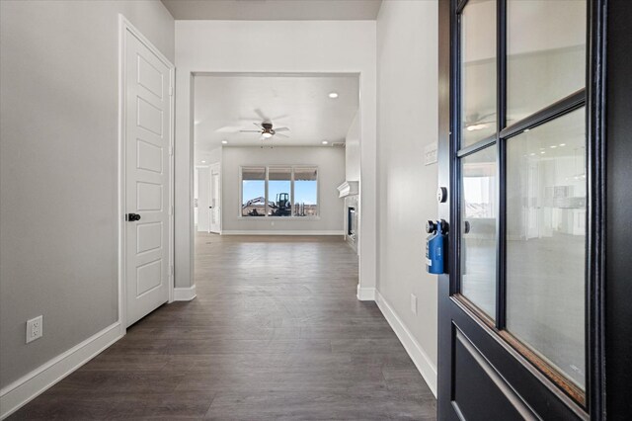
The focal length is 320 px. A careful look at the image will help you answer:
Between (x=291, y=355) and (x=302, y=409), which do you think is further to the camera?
(x=291, y=355)

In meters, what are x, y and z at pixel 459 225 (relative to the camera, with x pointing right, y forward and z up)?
(0.47, 1.04, -0.05)

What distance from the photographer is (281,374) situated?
189 centimetres

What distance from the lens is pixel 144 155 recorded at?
2.77 m

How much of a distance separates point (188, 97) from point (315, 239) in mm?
6429

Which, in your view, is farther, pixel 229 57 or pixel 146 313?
pixel 229 57

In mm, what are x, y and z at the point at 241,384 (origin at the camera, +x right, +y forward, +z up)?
(-421, 1787, -984)

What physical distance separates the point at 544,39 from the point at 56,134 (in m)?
2.33

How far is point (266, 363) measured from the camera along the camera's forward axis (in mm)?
2020

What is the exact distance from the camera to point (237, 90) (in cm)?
530

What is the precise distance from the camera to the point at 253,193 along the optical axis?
10.9m

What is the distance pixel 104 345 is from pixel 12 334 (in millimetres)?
721

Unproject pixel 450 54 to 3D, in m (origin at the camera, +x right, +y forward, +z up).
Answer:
(0.45, 1.07, 0.52)

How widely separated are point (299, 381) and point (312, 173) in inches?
366

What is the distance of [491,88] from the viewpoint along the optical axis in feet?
2.91

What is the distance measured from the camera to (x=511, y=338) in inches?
29.3

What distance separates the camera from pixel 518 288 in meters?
0.78

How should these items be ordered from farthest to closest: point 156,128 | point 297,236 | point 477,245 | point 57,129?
point 297,236, point 156,128, point 57,129, point 477,245

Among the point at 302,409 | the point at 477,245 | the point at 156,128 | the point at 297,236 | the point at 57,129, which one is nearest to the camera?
the point at 477,245

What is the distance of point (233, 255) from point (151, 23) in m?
4.30

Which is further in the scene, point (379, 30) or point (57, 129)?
point (379, 30)

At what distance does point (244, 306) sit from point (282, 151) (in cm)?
829

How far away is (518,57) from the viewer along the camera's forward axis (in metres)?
0.76
